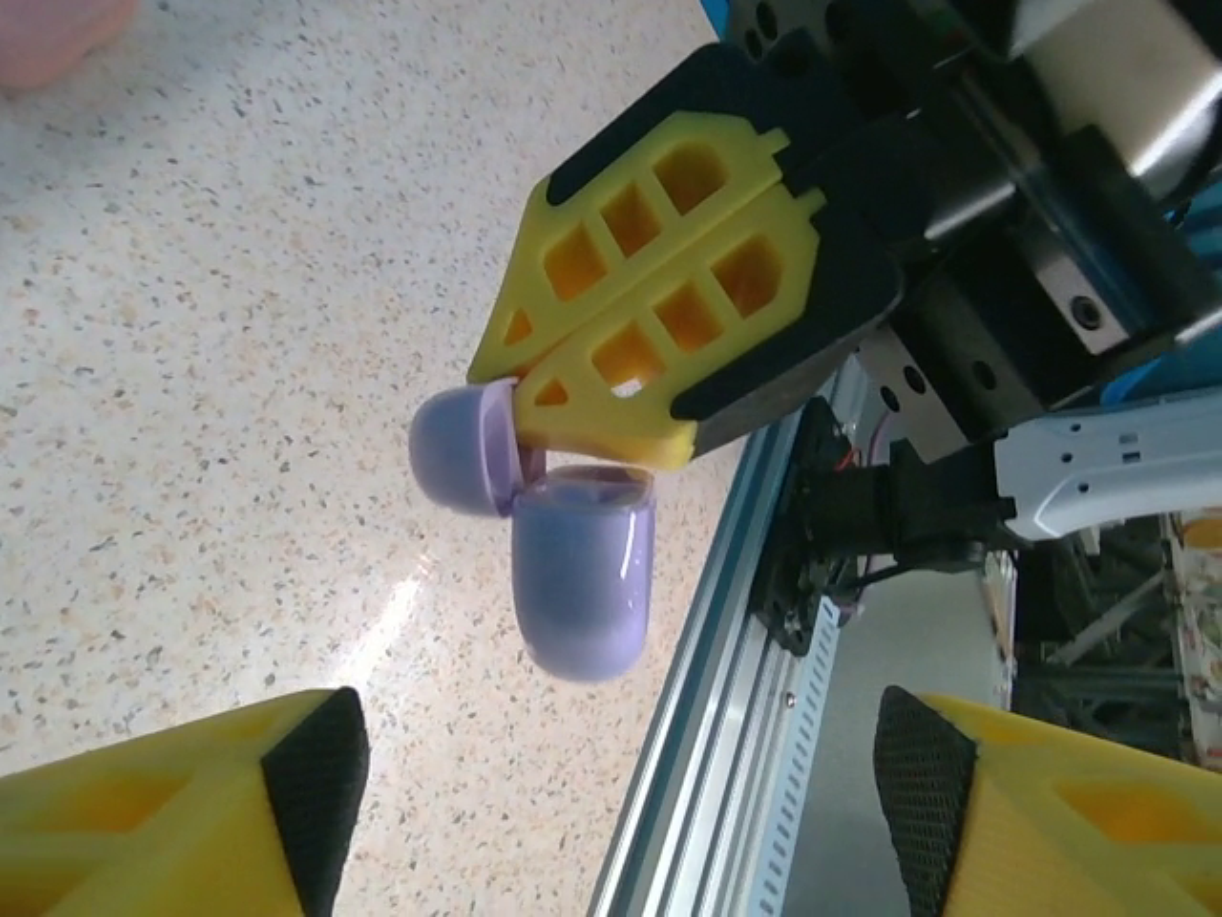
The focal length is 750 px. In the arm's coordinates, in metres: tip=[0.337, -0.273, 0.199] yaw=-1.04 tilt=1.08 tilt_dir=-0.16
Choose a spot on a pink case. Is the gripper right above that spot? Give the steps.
Pink case: at (48, 37)
Spot straight below the gripper: (124, 690)
Gap right in the image ≈ -0.054 m
Gap up in the image ≈ 0.174 m
Image right, in the arm's axes = (cos(yaw), sin(yaw)) = (cos(-1.04), sin(-1.04)) = (0.506, -0.862)
Image up, in the arm's axes = (-sin(yaw), cos(yaw)) = (0.862, 0.506)
Move = gap right * image right + gap up * image up = -0.054 * (0.506, -0.862) + 0.174 * (0.862, 0.506) = (0.123, 0.135) m
Goal = tip + move = (0.337, -0.273) + (0.123, 0.135) = (0.460, -0.138) m
Distance to move = sqrt(0.123^2 + 0.135^2) = 0.183 m
Lined up (within 0.02 m)? 0.183 >= 0.02, so no
